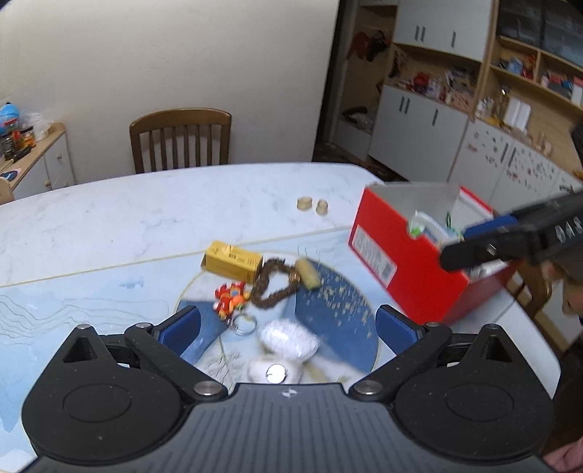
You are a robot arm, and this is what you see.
Of the red-orange toy keychain and the wooden chair, which one is farther from the camera? Tell me briefly. The wooden chair, by depth.
Is the yellow box at pixel [232, 261] more than 0.9 inches in width? True or false? True.
Please report the distance between the lens and the yellow box at pixel [232, 261]. Round it. Tell me briefly. 13 inches from the camera.
Which one is more in the foreground, the marble table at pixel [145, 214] or the red shoe box at pixel [400, 269]? Tell me briefly. That would be the red shoe box.
The tan roll — depth? Round it. Tell me briefly. Depth: 14 inches.
